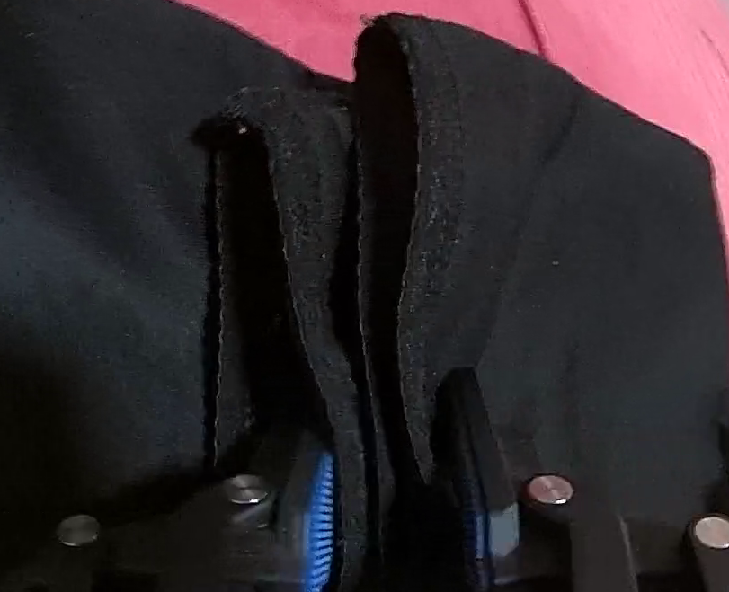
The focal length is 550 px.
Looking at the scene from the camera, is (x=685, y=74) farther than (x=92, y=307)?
Yes

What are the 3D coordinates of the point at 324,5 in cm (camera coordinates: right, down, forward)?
(-1.7, -11.5, 20.0)

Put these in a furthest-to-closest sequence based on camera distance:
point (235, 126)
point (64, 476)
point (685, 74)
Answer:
point (685, 74)
point (235, 126)
point (64, 476)

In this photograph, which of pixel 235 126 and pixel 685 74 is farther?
pixel 685 74

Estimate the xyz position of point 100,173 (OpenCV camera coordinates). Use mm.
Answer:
(-57, -25, 108)

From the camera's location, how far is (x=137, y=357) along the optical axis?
0.10 meters

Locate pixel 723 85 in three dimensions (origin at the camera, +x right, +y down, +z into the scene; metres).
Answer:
(0.470, -0.266, 0.580)

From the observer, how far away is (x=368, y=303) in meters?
0.11

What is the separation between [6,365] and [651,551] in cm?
11.4

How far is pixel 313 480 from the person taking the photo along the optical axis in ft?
0.29

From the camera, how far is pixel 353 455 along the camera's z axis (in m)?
0.10

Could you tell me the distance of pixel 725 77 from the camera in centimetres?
60.7

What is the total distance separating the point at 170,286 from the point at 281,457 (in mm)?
44

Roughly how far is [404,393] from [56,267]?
0.244 feet

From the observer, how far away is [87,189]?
0.349 ft

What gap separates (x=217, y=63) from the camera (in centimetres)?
13.2

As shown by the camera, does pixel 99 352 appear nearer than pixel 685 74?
Yes

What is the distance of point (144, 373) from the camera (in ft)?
0.34

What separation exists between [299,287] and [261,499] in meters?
0.04

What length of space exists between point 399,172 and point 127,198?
0.06 metres

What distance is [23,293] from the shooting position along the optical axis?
95 millimetres

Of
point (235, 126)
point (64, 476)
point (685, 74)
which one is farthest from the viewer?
point (685, 74)
